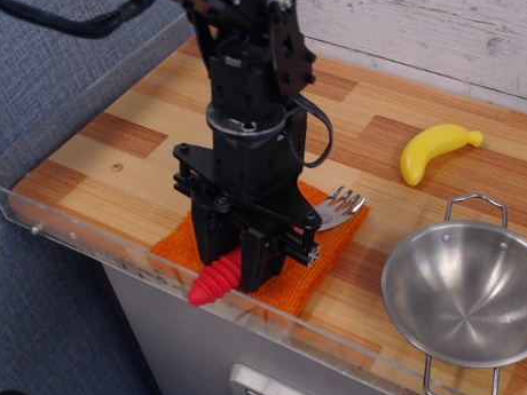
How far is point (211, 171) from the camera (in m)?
0.38
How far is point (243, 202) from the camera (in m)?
0.37
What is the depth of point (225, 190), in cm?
36.9
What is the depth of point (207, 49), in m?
0.34
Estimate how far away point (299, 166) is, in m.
0.39
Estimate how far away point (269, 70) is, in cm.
32.8
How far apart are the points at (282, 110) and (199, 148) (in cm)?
6.9
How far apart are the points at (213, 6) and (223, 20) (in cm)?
3.4
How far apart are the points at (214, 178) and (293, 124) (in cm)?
5.2
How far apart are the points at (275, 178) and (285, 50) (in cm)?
8.1
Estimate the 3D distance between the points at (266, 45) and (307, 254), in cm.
10.9
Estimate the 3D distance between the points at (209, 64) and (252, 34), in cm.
2.6
